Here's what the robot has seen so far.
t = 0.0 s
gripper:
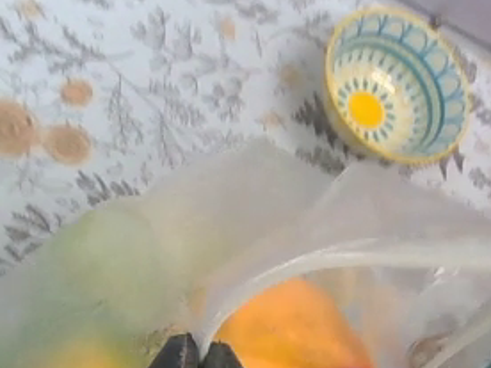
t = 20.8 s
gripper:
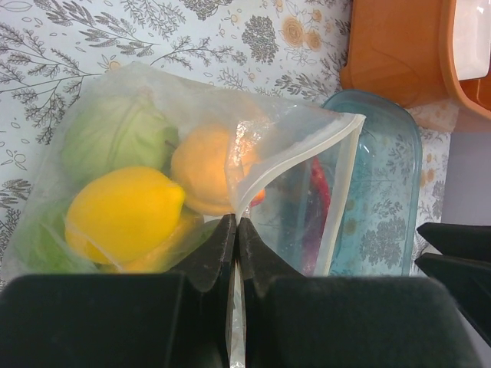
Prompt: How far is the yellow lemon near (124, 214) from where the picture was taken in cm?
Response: 20.9

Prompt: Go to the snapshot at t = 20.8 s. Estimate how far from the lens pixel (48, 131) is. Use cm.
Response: 27.9

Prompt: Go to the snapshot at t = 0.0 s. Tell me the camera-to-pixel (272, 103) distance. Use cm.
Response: 53.9

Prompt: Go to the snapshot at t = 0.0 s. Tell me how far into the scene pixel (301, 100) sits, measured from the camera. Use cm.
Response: 55.1

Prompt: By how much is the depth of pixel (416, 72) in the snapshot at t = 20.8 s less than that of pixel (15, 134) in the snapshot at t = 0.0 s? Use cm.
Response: 7.8

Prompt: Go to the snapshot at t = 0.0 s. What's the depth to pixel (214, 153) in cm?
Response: 50.3

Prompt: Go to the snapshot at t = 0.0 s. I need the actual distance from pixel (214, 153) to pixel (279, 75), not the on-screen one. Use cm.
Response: 9.1

